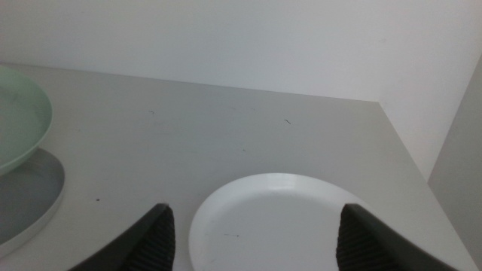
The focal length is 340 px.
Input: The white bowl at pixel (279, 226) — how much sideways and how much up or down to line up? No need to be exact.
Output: 0.03m right and 0.14m down
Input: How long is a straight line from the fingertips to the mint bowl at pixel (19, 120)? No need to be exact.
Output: 0.41m
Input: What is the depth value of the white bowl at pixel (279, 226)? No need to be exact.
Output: 0.35m
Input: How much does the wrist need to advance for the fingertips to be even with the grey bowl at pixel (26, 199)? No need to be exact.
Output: 0.20m
